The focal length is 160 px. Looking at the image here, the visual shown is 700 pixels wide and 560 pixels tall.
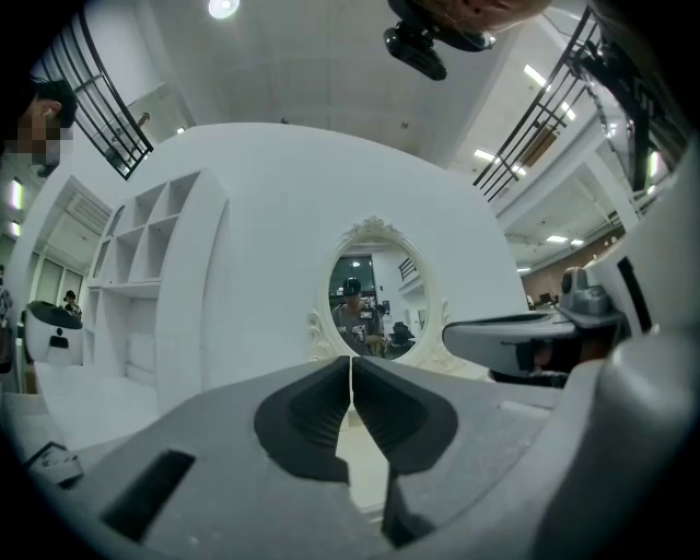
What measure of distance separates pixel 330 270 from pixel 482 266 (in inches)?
33.62

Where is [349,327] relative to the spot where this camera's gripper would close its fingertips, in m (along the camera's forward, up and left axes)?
(0.551, -0.150, 0.013)

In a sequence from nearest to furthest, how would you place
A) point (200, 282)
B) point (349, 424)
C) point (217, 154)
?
point (349, 424) → point (200, 282) → point (217, 154)

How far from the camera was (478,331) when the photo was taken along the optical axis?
99 millimetres

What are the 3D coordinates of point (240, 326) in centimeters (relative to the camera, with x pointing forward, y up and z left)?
(61.0, -20.6, 46.9)

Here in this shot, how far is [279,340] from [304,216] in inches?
23.67

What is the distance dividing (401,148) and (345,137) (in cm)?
439.0

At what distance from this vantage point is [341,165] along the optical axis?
0.949 m

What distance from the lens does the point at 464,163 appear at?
159.56 inches

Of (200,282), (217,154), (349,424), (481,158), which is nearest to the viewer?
(349,424)

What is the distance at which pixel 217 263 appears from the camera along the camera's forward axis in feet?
2.249

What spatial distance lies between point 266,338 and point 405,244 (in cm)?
75.3

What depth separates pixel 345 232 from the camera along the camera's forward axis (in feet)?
2.486

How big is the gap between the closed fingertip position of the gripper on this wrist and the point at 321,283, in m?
0.589

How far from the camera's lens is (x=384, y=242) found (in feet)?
2.603

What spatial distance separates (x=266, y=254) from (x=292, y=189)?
1.380 ft

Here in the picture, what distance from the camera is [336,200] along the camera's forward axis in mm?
842

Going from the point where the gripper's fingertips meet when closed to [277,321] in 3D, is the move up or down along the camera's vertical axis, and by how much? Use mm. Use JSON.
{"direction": "down", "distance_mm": 123}

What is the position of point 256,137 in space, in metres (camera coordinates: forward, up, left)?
(1.035, 1.200, 0.800)

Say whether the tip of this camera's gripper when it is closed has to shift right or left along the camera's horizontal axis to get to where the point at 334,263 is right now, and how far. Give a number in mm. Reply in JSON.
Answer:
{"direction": "left", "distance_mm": 81}

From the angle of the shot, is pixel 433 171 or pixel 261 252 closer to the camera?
pixel 261 252

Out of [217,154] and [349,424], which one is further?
[217,154]

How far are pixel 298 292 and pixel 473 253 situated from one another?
0.965 meters

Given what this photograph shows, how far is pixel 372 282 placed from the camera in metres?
0.736

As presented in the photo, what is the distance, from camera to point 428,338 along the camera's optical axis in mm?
641

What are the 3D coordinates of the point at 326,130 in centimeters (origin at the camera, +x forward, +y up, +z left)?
(111.9, 125.2, 20.5)
